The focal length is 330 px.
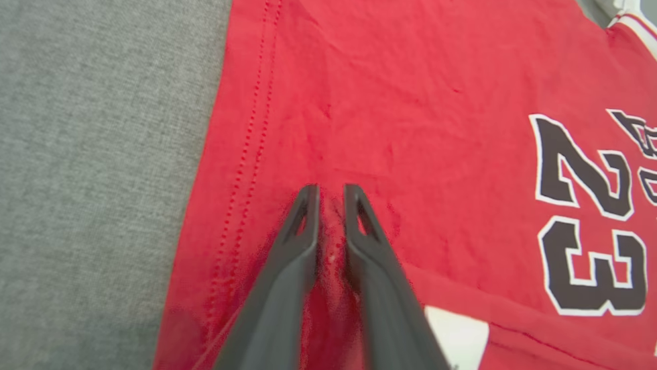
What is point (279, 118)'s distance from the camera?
0.108 meters

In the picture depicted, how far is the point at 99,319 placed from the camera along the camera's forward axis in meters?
0.084

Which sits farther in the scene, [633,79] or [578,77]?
[633,79]

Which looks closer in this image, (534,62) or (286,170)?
(286,170)

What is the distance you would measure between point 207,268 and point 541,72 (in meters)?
0.187

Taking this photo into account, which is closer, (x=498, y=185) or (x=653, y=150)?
(x=498, y=185)

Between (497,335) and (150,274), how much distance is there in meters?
0.116

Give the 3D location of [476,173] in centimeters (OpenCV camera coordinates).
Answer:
(5.9, -0.5, 13.3)

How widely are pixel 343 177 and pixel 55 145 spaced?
0.279ft

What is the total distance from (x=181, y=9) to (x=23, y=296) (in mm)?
97

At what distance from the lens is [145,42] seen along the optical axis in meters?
0.101

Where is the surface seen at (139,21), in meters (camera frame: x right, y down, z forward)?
(-0.062, -0.053, 0.102)

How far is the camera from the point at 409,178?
0.122m

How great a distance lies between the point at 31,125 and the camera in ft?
0.279

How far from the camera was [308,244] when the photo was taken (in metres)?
0.079

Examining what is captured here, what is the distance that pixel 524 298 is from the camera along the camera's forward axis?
0.418 feet

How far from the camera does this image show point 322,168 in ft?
0.366

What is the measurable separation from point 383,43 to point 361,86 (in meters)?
0.026

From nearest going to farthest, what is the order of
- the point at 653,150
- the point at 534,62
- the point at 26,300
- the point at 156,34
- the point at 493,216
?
the point at 26,300, the point at 156,34, the point at 493,216, the point at 534,62, the point at 653,150

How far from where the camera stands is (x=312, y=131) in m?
0.113

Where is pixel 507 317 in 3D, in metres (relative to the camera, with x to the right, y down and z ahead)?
(0.065, 0.048, 0.119)

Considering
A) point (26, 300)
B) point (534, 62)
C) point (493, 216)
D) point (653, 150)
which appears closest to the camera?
point (26, 300)

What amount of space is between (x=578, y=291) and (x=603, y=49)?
0.168 metres
